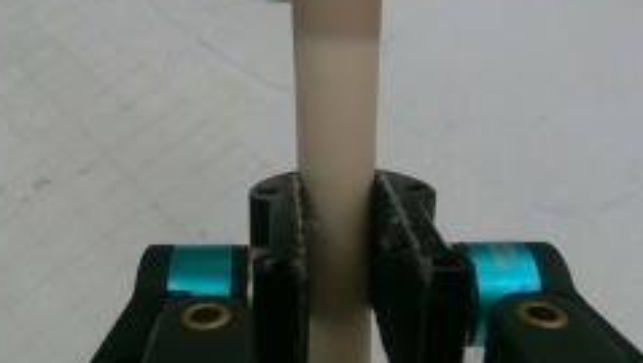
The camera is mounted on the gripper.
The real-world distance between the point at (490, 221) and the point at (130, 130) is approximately 17 centimetres.
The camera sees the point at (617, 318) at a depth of 21 centimetres.
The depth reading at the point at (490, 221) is 23 centimetres.
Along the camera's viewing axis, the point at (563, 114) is 27 centimetres out.
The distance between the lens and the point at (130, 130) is 27 centimetres.
